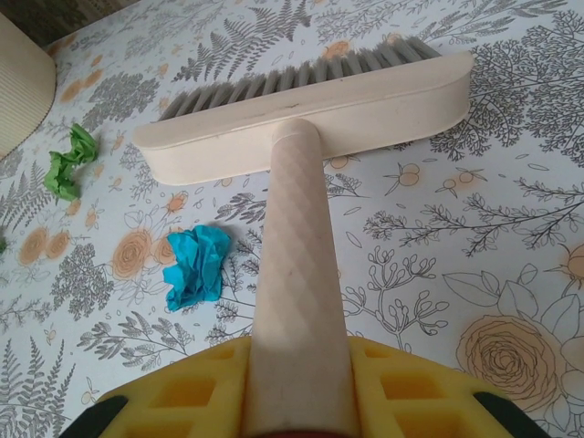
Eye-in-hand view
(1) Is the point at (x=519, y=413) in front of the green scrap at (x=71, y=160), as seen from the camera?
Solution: Yes
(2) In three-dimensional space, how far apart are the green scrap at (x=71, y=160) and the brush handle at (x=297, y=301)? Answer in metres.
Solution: Approx. 0.353 m
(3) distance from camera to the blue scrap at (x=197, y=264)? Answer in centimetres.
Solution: Approx. 22.6 cm
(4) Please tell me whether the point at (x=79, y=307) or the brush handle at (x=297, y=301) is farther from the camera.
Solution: The point at (x=79, y=307)
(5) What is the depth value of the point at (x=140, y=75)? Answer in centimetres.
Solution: Approx. 40.8 cm
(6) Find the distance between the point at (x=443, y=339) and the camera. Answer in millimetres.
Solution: Approx. 164 mm
